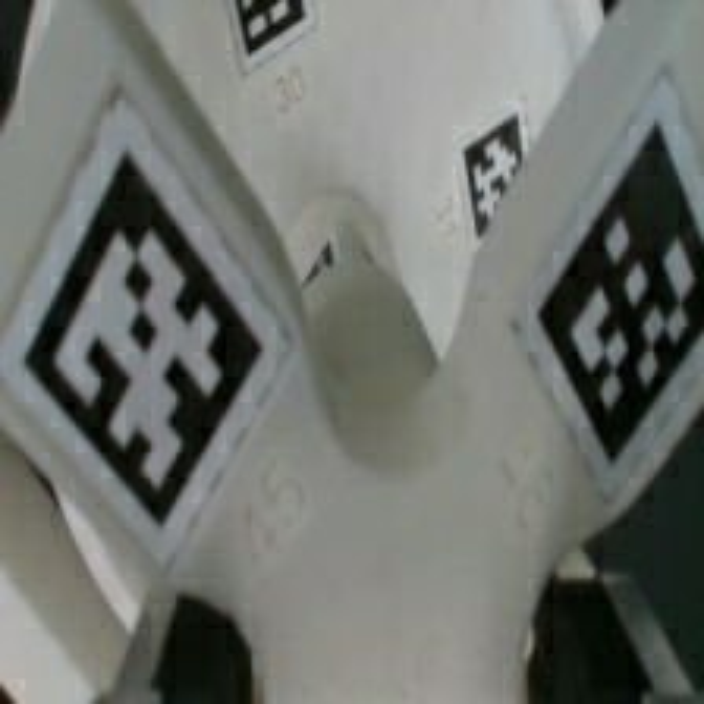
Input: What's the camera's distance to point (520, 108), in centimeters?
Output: 17.3cm
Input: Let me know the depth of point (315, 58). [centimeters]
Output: 16.1cm
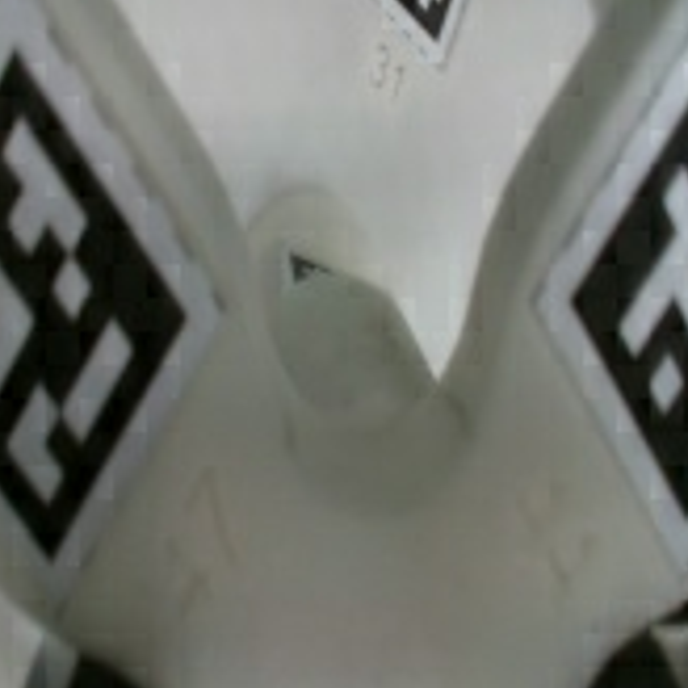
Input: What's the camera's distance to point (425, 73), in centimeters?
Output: 16.9cm
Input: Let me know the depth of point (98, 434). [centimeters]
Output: 6.1cm
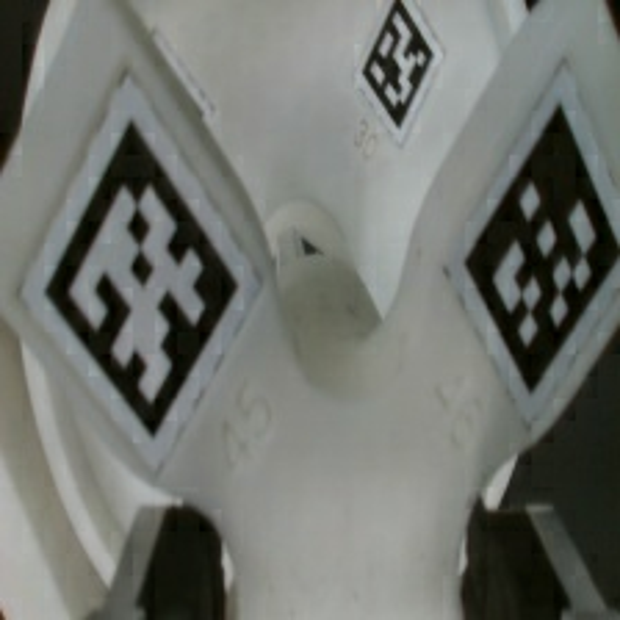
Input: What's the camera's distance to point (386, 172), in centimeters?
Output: 17.3cm
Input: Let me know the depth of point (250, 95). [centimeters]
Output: 16.3cm
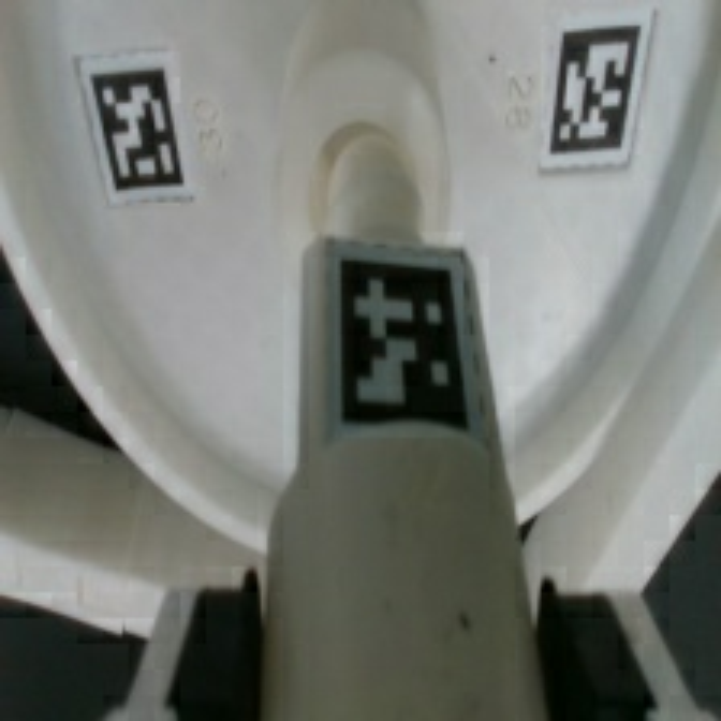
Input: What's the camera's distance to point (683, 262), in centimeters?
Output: 14.8cm
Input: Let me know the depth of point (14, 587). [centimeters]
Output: 18.1cm
